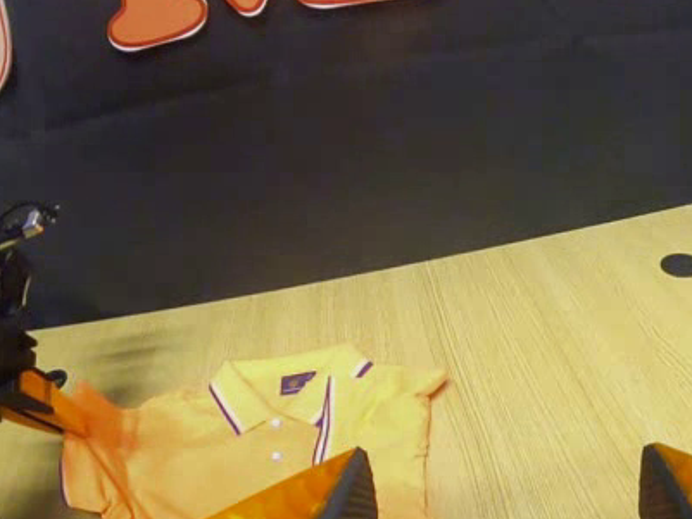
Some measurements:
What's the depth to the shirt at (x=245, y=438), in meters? 0.501 m, roughly.
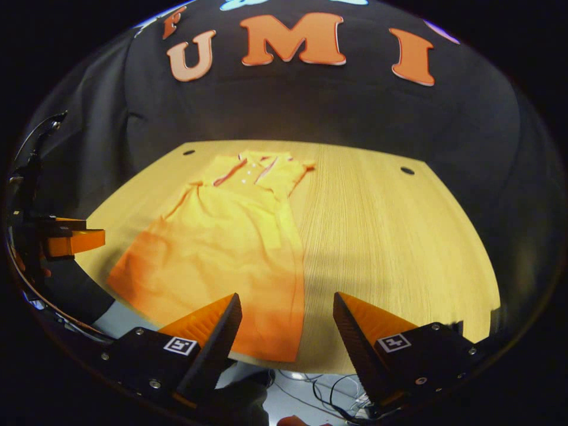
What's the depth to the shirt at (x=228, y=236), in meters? 0.271 m, roughly.
